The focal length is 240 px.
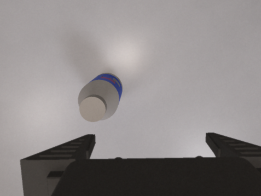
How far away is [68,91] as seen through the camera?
416mm

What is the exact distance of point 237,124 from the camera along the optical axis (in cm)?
42.0

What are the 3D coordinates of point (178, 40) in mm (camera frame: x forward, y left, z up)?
(392, -79, 93)

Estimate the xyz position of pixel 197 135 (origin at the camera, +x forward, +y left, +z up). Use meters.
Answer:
(0.426, -0.117, -0.066)

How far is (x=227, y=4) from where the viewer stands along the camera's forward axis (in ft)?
1.238

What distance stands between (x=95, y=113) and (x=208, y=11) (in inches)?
9.74

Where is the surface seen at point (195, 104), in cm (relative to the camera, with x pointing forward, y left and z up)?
(41.5, -11.1, -1.2)

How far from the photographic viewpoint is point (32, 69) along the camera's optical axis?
0.409 metres

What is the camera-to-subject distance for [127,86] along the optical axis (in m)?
0.411

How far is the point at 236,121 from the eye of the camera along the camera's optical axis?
0.419 metres

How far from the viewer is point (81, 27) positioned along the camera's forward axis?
0.392 metres

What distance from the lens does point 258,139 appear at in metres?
0.425

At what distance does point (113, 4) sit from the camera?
0.383 metres
